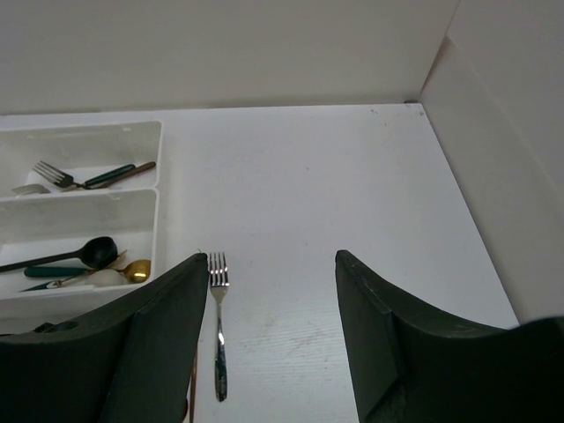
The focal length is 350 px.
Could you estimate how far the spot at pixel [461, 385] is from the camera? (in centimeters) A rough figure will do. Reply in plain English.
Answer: Somewhere near 5 cm.
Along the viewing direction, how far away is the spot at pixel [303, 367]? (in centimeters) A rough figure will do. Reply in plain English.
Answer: It's 44 cm away.
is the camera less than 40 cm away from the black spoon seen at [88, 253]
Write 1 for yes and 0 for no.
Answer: 0
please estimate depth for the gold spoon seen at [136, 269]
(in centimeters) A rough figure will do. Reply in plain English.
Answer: About 48 cm.
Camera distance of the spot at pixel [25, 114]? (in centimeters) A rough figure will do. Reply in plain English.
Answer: About 68 cm from the camera.
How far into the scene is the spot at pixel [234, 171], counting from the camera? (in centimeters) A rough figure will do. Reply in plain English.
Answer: Somewhere near 61 cm.
